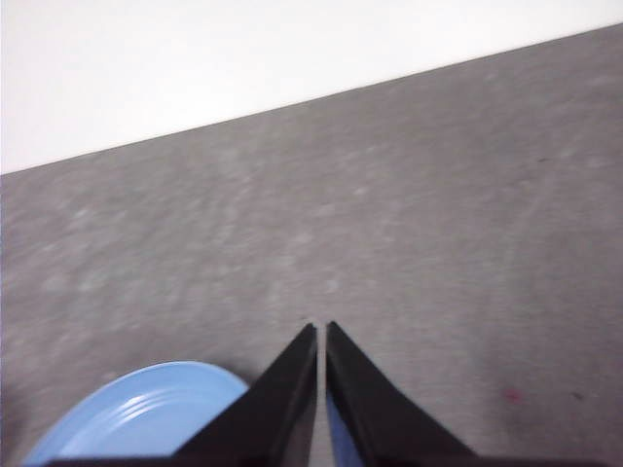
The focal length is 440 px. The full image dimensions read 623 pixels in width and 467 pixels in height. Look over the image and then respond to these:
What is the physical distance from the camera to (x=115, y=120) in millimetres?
749

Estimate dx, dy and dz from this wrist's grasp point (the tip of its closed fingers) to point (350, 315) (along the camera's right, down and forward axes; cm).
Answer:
(2.5, 4.0, 24.0)

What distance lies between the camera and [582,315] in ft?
1.008

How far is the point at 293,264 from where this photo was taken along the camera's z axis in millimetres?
427

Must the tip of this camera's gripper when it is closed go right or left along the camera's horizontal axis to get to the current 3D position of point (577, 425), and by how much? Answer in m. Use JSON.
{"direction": "right", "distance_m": 0.150}

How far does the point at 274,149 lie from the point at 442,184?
25.9 centimetres

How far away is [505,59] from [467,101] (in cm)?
12.4

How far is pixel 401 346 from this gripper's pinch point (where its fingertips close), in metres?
0.220

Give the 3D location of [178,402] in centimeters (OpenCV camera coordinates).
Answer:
(-10.7, 13.0, 33.6)

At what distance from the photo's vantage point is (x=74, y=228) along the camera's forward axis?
1.968 feet

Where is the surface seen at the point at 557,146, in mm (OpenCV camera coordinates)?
(245, -88, 454)

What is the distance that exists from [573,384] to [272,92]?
0.583m

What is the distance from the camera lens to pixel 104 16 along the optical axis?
2.095 feet

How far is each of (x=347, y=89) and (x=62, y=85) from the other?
45.8cm

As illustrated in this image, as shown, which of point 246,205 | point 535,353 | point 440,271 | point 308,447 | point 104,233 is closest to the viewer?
point 308,447

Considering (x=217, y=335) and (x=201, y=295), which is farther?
(x=201, y=295)

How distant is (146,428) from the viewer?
32.9cm

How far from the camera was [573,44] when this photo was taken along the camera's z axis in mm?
611

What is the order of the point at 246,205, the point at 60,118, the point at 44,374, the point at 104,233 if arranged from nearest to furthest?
the point at 44,374 → the point at 246,205 → the point at 104,233 → the point at 60,118

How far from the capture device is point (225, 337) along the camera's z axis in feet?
1.254

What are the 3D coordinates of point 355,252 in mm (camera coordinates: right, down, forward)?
(35, 19, 417)

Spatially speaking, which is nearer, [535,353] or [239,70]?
[535,353]

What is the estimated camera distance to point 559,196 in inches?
15.73

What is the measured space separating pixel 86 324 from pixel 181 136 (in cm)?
39.4

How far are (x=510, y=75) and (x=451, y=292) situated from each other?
0.385 metres

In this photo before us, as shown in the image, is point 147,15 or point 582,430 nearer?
point 582,430

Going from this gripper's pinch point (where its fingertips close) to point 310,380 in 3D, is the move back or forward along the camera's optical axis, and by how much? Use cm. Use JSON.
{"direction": "back", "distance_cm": 2.6}
